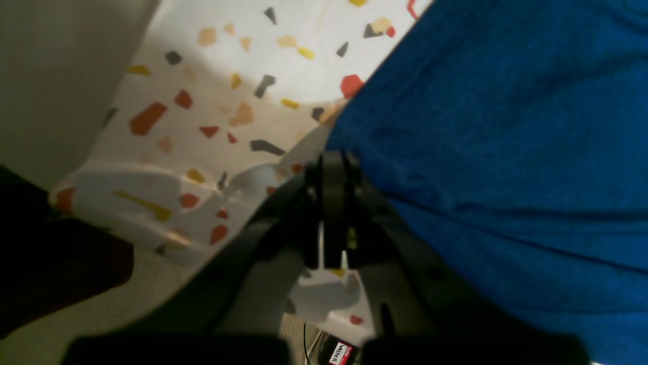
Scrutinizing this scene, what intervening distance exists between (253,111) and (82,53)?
102 millimetres

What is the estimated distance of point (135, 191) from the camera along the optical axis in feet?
0.471

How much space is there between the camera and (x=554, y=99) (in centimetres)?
17.0

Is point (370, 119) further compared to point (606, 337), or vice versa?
point (606, 337)

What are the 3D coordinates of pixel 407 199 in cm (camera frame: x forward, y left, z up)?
(16.1, -4.6, -0.8)

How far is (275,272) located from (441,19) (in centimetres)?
17.1

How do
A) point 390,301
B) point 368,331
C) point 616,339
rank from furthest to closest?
point 616,339
point 368,331
point 390,301

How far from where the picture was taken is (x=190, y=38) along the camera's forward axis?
145 millimetres

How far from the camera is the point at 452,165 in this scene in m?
0.173

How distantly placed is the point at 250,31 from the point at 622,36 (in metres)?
0.229

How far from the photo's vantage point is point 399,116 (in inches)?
6.55

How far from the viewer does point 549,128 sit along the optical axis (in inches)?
6.74

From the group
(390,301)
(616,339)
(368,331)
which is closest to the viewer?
(390,301)

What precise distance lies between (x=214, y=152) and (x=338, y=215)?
0.314ft

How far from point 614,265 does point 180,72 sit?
0.983ft

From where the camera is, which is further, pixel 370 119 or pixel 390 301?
pixel 370 119

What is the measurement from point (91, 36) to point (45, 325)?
1.243 m

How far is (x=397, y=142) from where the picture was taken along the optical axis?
16.2cm

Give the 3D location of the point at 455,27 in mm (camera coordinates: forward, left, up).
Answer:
(165, -76, 95)

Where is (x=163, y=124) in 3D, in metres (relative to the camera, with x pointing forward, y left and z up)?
(0.149, 0.090, 0.033)

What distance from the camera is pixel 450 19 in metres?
0.164

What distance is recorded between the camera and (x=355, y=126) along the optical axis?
0.523 ft

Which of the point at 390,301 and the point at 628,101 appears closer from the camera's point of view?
the point at 390,301
